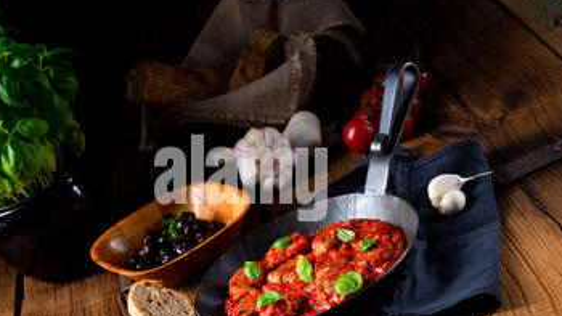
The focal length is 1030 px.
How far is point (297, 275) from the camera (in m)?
1.02
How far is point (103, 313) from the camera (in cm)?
111.9
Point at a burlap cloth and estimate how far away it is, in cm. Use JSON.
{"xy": [238, 37], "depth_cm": 147.6}
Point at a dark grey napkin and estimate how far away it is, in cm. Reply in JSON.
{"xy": [390, 310], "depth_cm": 97.0}
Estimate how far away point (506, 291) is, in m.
0.97
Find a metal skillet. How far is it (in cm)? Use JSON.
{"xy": [334, 207], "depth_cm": 111.3}
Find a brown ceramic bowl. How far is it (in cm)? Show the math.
Pixel: (153, 220)
Opposite edges: (95, 262), (249, 202)
Apparent size = √((249 - 95)² + (262 - 202)²) = 165 px
True size ≈ 18.5 cm
Depth = focal length · true size / apparent size = 1030 · 18.5 / 165 = 115.5 cm
